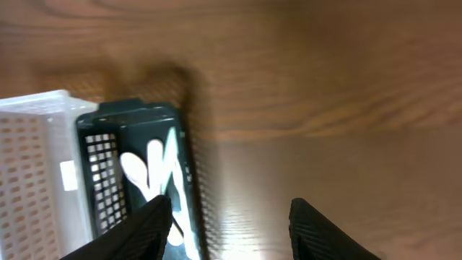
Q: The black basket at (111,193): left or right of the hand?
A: left
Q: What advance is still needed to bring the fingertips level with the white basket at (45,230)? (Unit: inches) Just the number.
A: 6.9
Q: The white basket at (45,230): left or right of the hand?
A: left
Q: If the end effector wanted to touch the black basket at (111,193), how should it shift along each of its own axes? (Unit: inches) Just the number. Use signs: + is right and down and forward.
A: -6.4, 5.7, 7.2
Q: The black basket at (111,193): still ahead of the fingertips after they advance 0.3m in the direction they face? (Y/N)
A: N
